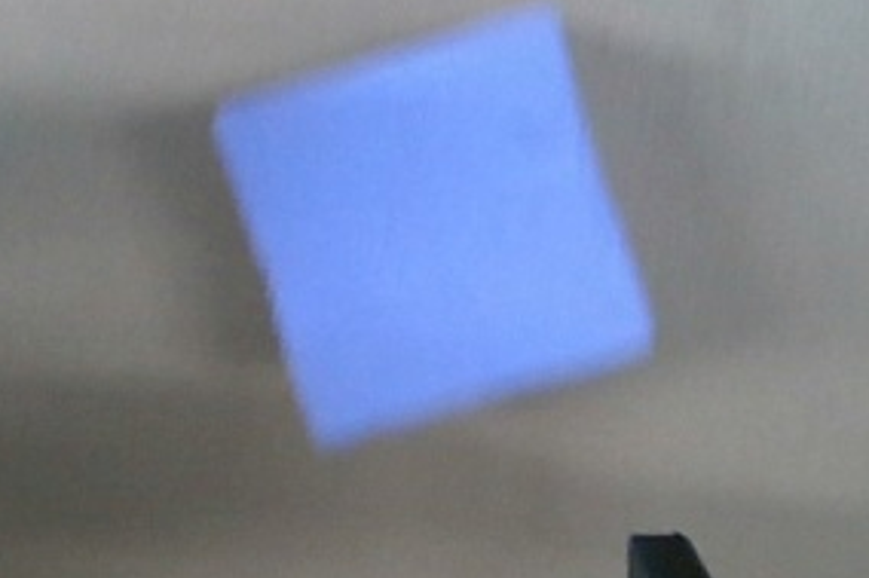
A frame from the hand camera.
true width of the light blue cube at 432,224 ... 5.5 cm.
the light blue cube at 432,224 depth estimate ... 18.5 cm.
